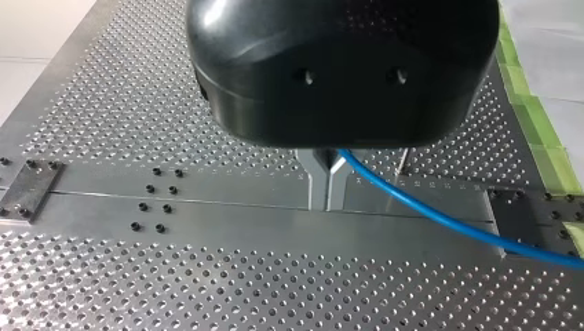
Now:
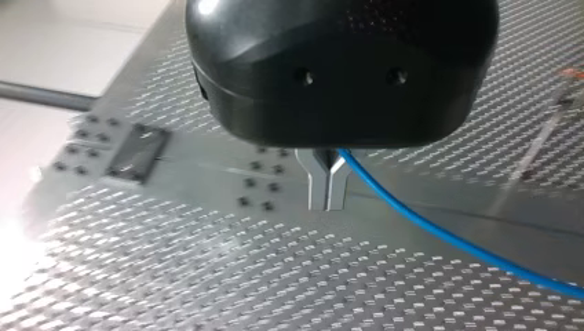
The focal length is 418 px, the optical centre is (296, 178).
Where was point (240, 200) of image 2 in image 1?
[136, 226]
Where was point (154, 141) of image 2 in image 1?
[48, 175]
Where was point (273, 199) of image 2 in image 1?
[170, 221]
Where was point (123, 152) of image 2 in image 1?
[13, 190]
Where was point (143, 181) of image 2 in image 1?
[34, 217]
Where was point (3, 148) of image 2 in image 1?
out of view
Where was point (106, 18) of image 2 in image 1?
[28, 52]
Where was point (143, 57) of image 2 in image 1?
[39, 91]
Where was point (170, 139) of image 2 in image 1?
[64, 172]
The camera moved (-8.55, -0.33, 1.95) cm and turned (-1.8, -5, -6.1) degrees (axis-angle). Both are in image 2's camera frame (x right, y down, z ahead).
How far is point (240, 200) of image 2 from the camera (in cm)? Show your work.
Match in image 1: (136, 226)
Lens distortion: small
Corrected for the turn = (136, 226) rotated by (1.8, 5, 6.1) degrees = (174, 197)
Parallax in x = 174 - 240 = -66 px
Pixels from centre = 174 - 296 = -122 px
Depth = (focal length * move right - pixels from centre * move ahead) / parallax = (418 * (-8.55) - (-122) * 1.95) / (-66) = (-3573.9 - (-237.9)) / (-66) = -3336 / (-66) = 50.5 cm
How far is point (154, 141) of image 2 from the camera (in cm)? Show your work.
Match in image 1: (48, 175)
Lens distortion: small
Corrected for the turn = (48, 175) rotated by (1.8, 5, 6.1) degrees = (97, 139)
Parallax in x = 97 - 154 = -57 px
Pixels from centre = 97 - 296 = -199 px
Depth = (focal length * move right - pixels from centre * move ahead) / parallax = (418 * (-8.55) - (-199) * 1.95) / (-57) = (-3573.9 - (-388.05)) / (-57) = -3185.85 / (-57) = 55.9 cm
